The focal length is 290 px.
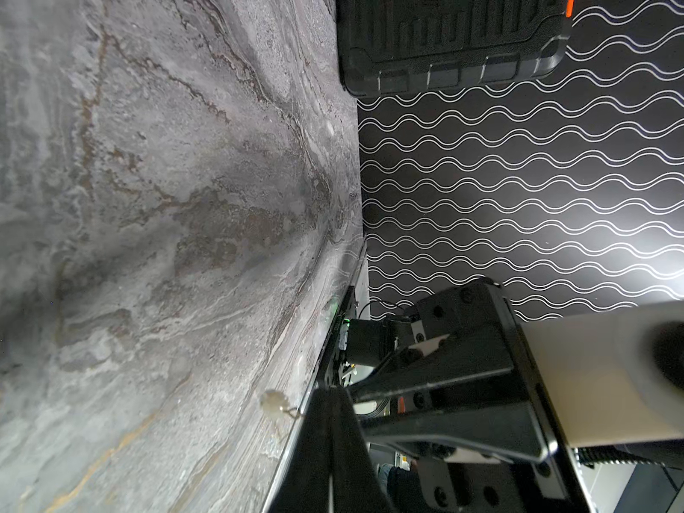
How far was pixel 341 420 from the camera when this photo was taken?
0.081m

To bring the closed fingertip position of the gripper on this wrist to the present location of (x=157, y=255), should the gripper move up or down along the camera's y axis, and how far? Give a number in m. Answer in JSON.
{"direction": "up", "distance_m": 0.047}

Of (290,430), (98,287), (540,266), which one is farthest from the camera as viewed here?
(540,266)

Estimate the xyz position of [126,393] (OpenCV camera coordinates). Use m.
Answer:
(-0.087, 0.052, 0.115)

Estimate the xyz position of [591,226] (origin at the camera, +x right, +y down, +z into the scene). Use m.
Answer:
(0.481, -0.056, 0.570)

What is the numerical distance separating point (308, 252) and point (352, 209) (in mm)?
242

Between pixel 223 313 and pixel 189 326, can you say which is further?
pixel 223 313

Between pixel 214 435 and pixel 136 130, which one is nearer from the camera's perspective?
pixel 136 130

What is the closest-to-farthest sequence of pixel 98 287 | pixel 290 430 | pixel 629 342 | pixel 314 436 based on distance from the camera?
pixel 314 436 → pixel 98 287 → pixel 629 342 → pixel 290 430

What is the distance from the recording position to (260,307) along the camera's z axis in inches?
8.56

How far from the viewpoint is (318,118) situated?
1.085 feet

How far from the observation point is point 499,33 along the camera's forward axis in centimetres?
34.5

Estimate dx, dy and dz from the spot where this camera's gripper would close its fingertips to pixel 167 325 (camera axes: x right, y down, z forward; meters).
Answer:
(-0.078, -0.016, 0.035)

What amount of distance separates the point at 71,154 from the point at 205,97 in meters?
0.077

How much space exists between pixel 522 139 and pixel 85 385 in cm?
66.8

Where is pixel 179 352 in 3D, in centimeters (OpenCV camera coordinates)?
(-8.1, 4.4, 14.1)

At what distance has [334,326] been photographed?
1.419 feet

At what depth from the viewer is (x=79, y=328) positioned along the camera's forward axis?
96 millimetres

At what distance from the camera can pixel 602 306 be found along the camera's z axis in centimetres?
62.5

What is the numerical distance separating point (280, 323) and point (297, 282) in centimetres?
4.7

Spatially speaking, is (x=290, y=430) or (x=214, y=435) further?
(x=290, y=430)

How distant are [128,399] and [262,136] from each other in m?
0.166

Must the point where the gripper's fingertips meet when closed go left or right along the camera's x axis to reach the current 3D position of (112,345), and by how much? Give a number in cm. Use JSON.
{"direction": "left", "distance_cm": 8.5}

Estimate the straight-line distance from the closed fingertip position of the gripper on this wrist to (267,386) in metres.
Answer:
0.156

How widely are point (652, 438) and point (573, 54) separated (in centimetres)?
59.7

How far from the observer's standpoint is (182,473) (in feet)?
0.486

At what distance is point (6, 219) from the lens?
7.6 cm
